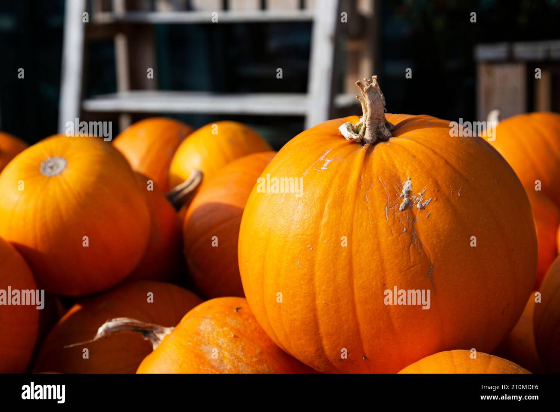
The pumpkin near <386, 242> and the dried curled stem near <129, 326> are 27.3 centimeters apart.
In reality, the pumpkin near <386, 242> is 27.0 centimeters wide.
